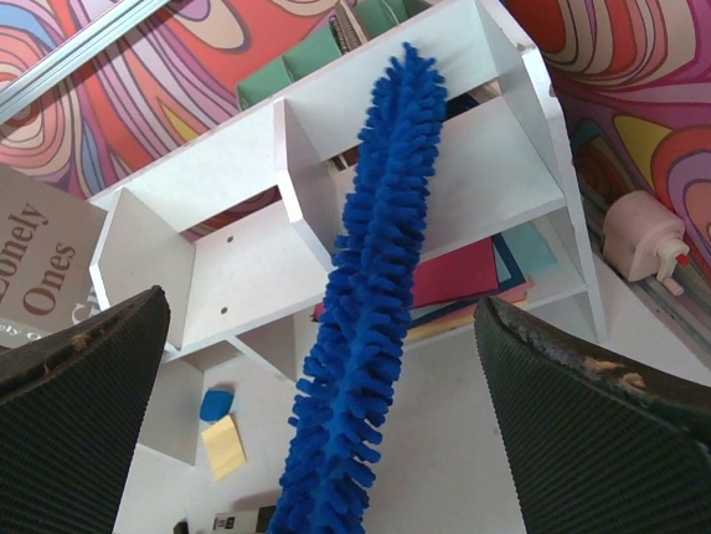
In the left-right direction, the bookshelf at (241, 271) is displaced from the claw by 8.7 centimetres to the left.
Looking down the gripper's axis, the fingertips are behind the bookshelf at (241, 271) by 21.9 centimetres.
